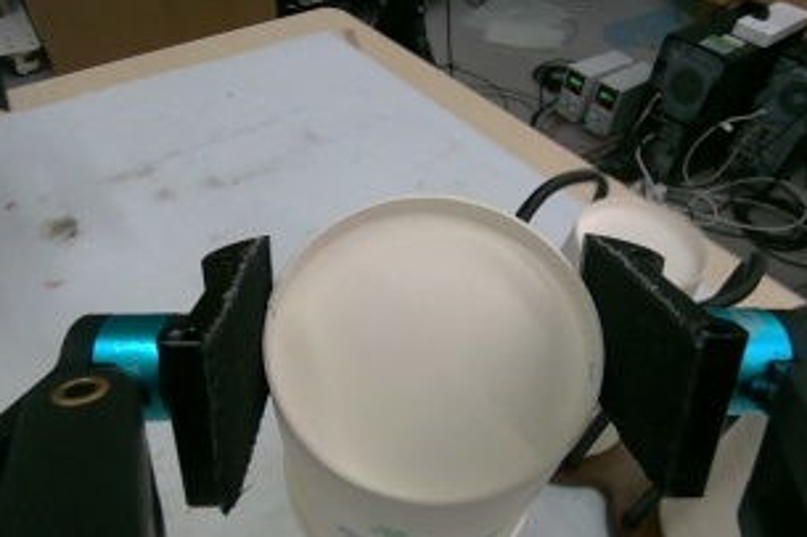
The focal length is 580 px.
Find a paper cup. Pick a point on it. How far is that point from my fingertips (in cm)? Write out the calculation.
Where the fingertips would meet: pixel (425, 345), depth ~ 11.2 cm
Paper cup: pixel (432, 345), depth ~ 9.6 cm
Ahead = object depth - fingertip depth = 9.6 - 11.2 = -1.6 cm
Right of the fingertips ~ 0.0 cm
Down from the fingertips ~ -0.1 cm
Total distance = sqrt(ahead**2 + right**2 + down**2) = sqrt((-1.6)**2 + 0.0**2 + (-0.1)**2) = 1.6 cm
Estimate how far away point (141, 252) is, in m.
0.394
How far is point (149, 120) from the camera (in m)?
0.501
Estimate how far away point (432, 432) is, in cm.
8.9
